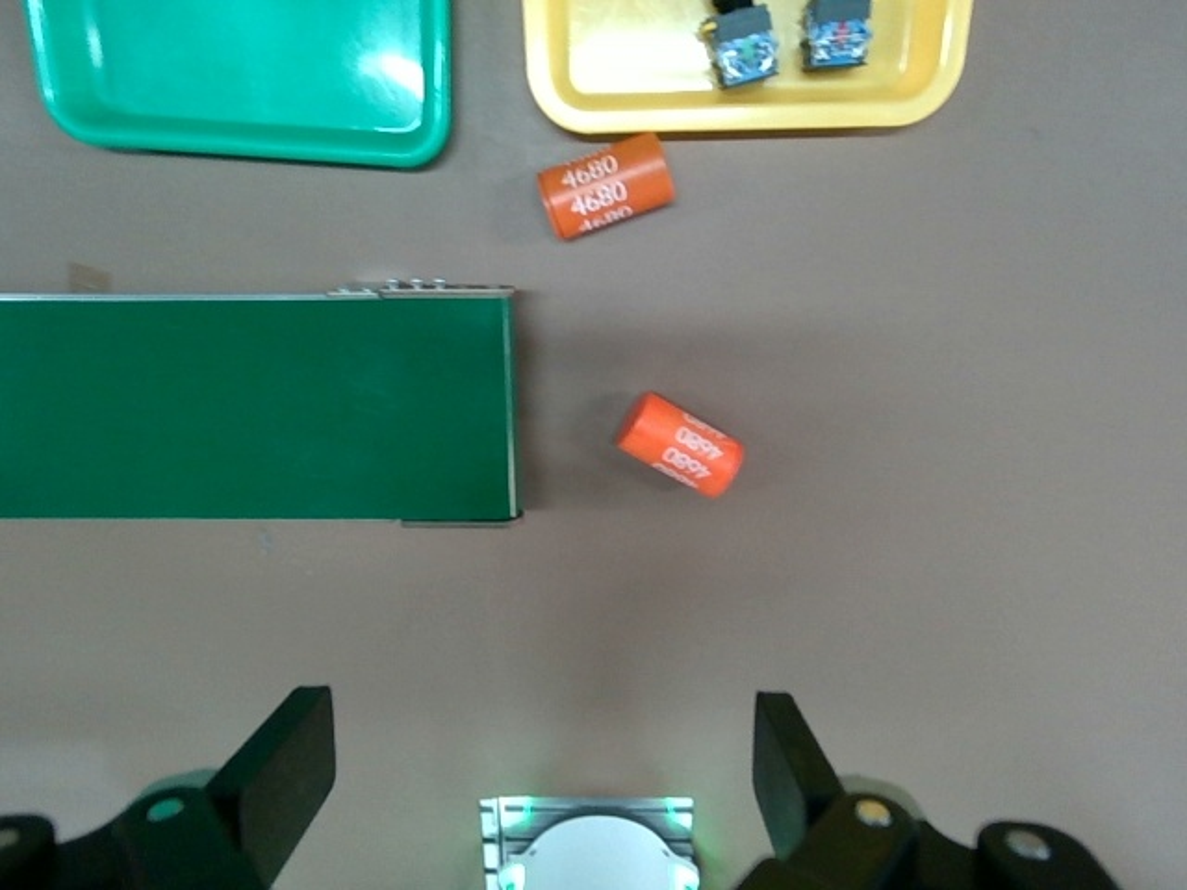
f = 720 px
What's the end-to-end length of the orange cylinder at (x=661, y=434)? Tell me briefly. Around 8.6cm long.
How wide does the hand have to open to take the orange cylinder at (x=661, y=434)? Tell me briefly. Roughly 4.5cm.
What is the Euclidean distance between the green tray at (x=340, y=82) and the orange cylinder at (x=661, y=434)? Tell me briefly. About 31.1cm.
